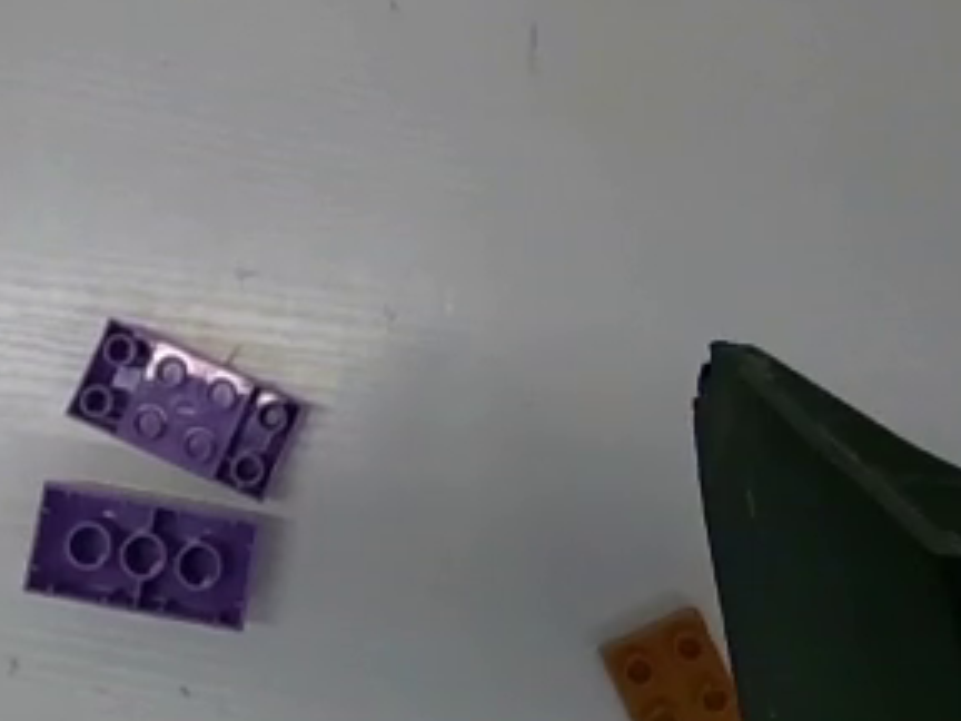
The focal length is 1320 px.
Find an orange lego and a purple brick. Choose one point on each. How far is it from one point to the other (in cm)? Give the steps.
Orange lego: at (672, 675), depth ≈ 37.8 cm
Purple brick: at (121, 552), depth ≈ 36.9 cm
Offset in the image plane ≈ 16.2 cm
Depth offset = 37.8 - 36.9 = 0.9 cm
Distance = √(offset in the image plane² + depth offset²) = √(16.2² + 0.9²) = 16.2 cm
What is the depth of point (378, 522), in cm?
39.1
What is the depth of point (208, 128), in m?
0.408
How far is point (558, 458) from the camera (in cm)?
39.3
